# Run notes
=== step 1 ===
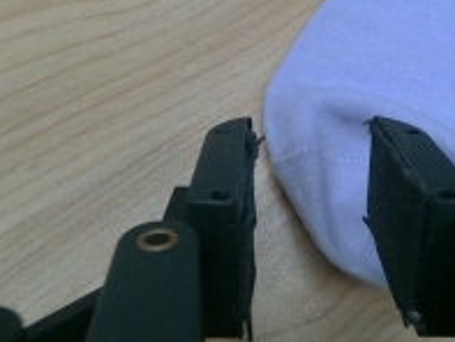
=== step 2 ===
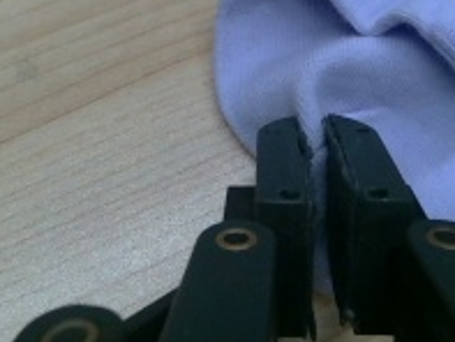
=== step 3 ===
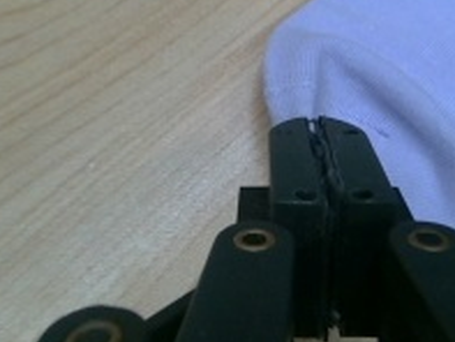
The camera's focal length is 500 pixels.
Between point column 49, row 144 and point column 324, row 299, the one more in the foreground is point column 324, row 299.
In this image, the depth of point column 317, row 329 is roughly eighty millimetres.
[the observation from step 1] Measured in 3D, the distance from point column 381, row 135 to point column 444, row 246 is twenty-six millimetres.
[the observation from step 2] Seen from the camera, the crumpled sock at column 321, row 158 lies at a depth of ninety-one millimetres.
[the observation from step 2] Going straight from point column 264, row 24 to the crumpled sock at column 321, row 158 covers thirty-nine millimetres.
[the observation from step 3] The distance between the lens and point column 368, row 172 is eighty-one millimetres.
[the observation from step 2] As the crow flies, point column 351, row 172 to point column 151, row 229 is fifty-two millimetres.
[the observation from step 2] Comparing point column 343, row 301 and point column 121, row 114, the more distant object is point column 121, row 114.
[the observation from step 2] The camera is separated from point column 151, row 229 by one hundred twelve millimetres.
